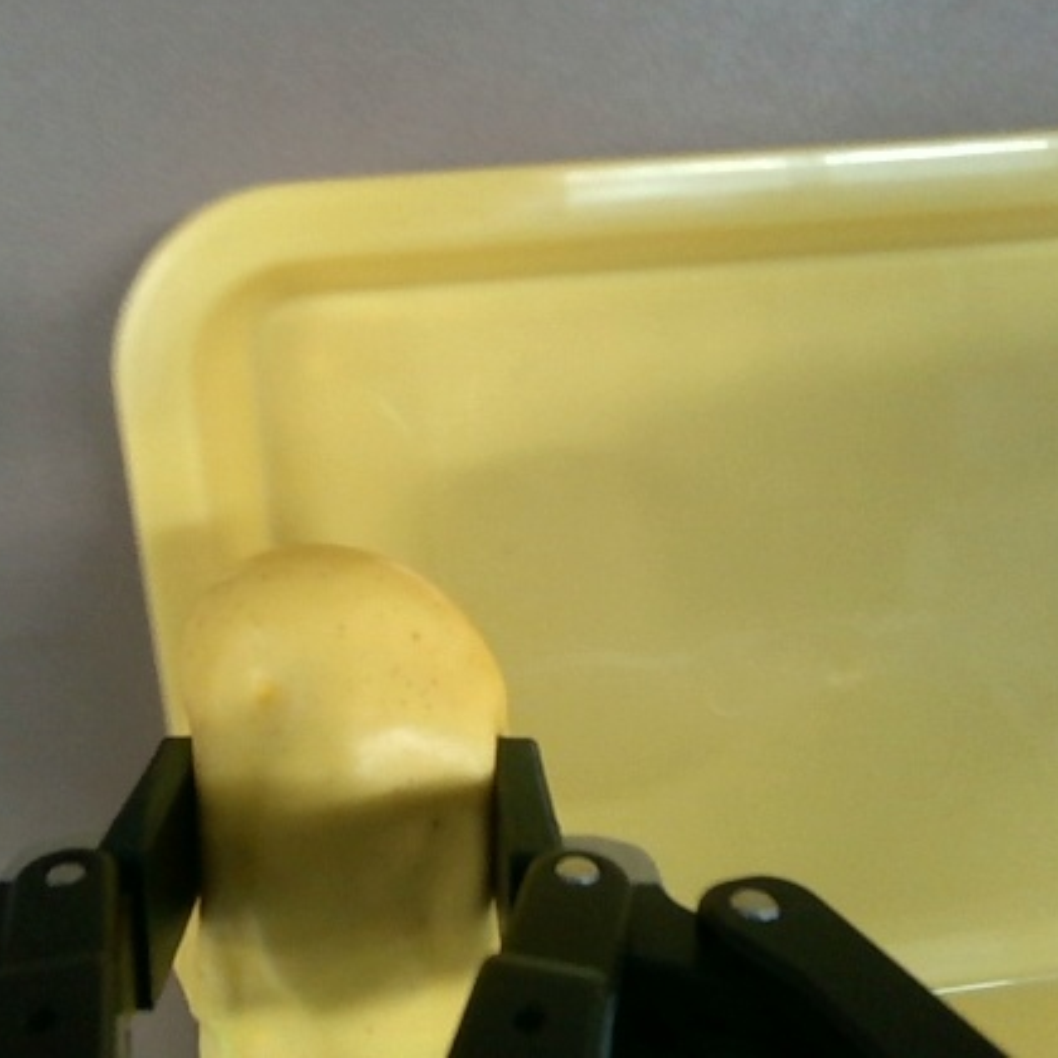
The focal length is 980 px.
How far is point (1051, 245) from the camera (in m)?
0.22
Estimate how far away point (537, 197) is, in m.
0.20
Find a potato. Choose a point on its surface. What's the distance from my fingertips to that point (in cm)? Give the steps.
Where the fingertips would meet: at (349, 833), depth ≈ 16.4 cm
Potato: at (338, 686), depth ≈ 14.0 cm
Ahead = object depth - fingertip depth = 14.0 - 16.4 = -2.4 cm
Right of the fingertips ≈ 0.0 cm
Down from the fingertips ≈ -3.0 cm
Distance = sqrt(ahead^2 + right^2 + down^2) = sqrt((-2.4)^2 + 0.0^2 + (-3.0)^2) = 3.8 cm
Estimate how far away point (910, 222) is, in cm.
21.9
